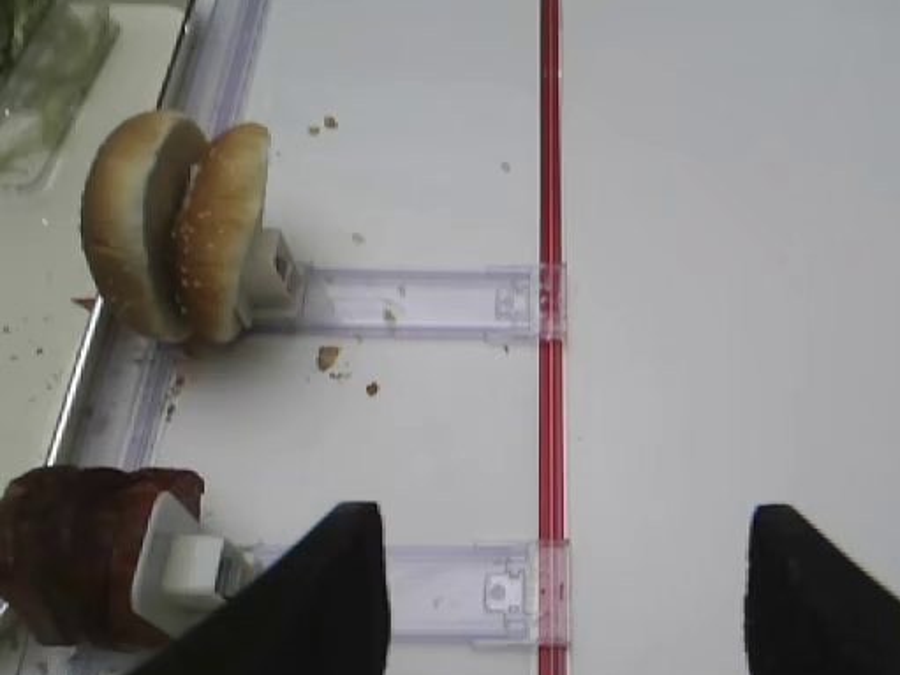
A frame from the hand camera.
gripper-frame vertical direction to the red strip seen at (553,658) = down
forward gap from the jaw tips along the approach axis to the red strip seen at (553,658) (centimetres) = 14.6
